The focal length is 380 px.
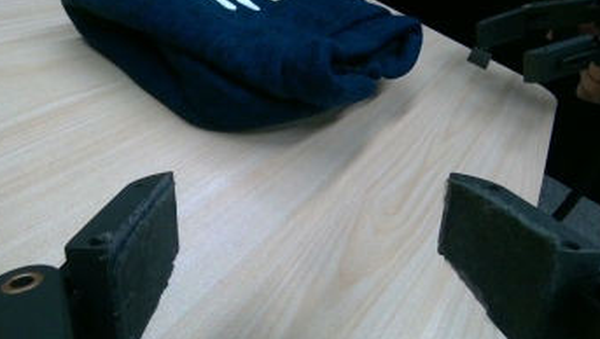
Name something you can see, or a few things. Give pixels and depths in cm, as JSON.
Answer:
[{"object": "garment", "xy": [256, 42], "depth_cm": 19.2}]

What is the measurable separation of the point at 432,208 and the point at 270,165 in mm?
92

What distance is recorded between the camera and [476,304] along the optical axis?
0.174 meters

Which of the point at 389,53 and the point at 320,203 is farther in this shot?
the point at 389,53

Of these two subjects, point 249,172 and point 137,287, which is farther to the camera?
point 249,172

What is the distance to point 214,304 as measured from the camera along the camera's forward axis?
0.449 ft

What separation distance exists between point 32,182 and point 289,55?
0.409 feet

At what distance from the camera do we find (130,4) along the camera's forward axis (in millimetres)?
184

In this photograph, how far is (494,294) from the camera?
8.1 cm

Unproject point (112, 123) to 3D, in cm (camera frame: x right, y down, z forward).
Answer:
(-9.3, -2.3, 18.2)

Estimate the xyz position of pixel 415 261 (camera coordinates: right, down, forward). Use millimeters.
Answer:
(54, 43, 181)

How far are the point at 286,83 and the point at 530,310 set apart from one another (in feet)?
0.442

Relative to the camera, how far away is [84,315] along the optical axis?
6.3cm

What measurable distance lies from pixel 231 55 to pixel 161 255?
122 mm

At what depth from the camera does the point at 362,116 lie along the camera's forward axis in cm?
25.6

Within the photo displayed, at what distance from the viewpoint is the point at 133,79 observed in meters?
0.210

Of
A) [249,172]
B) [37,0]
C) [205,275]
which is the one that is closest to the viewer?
[205,275]

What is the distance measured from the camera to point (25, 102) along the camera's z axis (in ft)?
0.571
